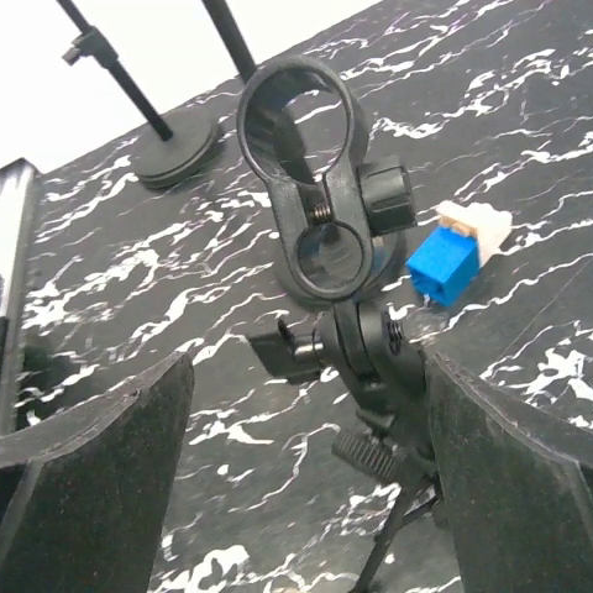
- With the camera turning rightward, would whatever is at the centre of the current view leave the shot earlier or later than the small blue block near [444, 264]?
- earlier
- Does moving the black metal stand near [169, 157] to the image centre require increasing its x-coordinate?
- yes
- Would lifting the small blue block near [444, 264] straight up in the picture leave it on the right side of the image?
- yes
